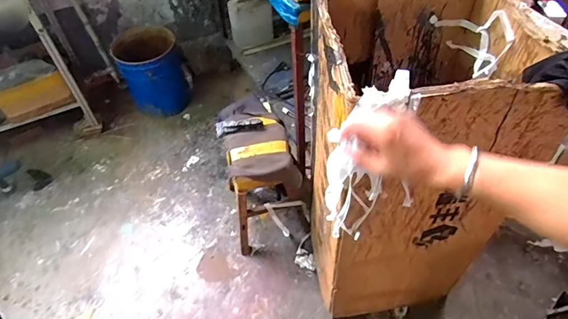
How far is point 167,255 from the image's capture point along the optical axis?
1.478 m

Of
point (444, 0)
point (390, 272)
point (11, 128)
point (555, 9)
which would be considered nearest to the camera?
point (444, 0)

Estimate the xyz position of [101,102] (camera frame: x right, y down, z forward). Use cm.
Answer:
(-93.6, -29.7, 204.2)

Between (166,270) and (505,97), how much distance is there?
1.247 metres

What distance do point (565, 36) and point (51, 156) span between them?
7.030 ft

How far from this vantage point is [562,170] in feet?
1.224

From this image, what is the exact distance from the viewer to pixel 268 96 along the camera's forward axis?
1.690 m

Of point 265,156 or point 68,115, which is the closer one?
point 265,156

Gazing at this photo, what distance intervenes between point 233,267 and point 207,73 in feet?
3.298

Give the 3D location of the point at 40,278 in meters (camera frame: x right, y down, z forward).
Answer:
(-0.876, 0.426, 1.483)

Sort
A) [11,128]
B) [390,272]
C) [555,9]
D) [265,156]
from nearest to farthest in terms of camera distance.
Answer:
[390,272], [265,156], [11,128], [555,9]

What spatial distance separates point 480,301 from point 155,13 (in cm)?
180.8

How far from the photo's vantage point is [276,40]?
1.844 m

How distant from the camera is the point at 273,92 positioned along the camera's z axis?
5.553 ft

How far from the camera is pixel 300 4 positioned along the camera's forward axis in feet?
3.342

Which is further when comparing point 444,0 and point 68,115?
point 68,115

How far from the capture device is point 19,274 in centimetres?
149.2

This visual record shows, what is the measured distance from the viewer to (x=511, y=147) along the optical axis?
70.5cm

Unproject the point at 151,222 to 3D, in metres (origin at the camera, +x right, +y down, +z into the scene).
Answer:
(-0.517, 0.245, 1.572)

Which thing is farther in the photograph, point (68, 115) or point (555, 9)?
point (555, 9)

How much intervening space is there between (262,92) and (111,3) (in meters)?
0.807

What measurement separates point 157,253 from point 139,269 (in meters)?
0.077

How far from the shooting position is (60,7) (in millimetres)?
1703
